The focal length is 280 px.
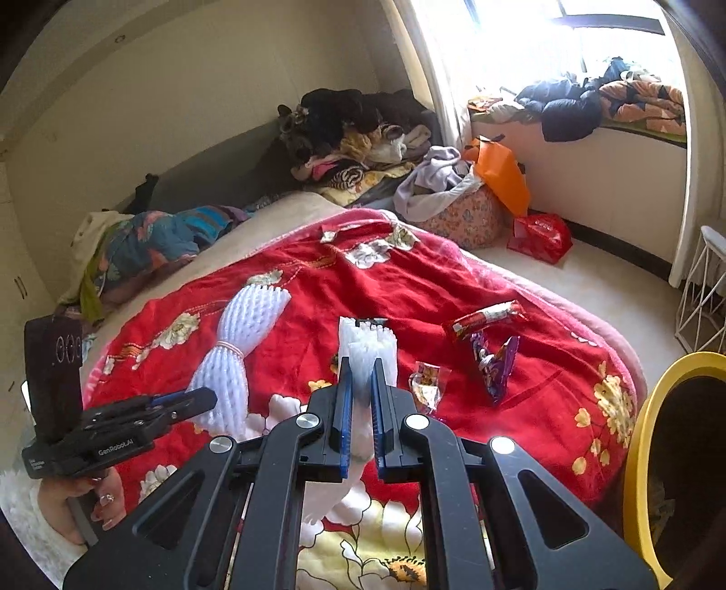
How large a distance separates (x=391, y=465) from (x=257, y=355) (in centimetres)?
33.0

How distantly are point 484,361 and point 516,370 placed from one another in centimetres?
3.9

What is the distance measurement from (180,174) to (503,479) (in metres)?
2.514

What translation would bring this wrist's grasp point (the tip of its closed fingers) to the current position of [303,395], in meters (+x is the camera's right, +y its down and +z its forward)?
(-0.065, 0.070, 0.160)

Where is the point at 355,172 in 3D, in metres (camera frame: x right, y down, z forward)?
(-0.036, -0.785, 1.618)

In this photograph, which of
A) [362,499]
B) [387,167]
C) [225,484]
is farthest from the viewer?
[387,167]

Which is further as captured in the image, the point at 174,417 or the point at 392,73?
the point at 392,73

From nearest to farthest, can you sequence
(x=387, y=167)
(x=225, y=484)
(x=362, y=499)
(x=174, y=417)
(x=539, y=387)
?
(x=225, y=484) < (x=174, y=417) < (x=362, y=499) < (x=539, y=387) < (x=387, y=167)

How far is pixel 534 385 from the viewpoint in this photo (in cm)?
22.1

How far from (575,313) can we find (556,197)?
1.371 metres

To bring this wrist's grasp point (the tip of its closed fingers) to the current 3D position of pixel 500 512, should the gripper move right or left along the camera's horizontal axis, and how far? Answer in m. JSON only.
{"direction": "right", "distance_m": 0.034}

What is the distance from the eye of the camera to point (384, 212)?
31.70 inches

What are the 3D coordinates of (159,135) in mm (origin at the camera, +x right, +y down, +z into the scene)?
(-1749, -1413, 1620)

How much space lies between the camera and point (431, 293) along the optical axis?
1.211ft

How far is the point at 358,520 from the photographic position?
16.6 cm

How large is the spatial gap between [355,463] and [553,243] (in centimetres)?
141.5

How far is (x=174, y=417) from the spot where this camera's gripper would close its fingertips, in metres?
0.145

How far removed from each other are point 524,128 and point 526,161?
0.201 meters

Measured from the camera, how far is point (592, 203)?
101.1 centimetres

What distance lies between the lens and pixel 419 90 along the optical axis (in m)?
1.479

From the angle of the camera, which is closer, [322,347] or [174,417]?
[174,417]

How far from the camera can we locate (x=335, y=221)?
2.563 feet

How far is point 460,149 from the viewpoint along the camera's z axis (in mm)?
1494

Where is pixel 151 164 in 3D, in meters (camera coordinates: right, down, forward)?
(-1.820, -1.157, 1.691)

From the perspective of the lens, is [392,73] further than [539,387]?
Yes

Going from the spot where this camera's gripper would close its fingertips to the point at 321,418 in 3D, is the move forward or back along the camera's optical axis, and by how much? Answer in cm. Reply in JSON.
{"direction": "back", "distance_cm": 4.8}

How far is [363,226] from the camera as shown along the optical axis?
2.132ft
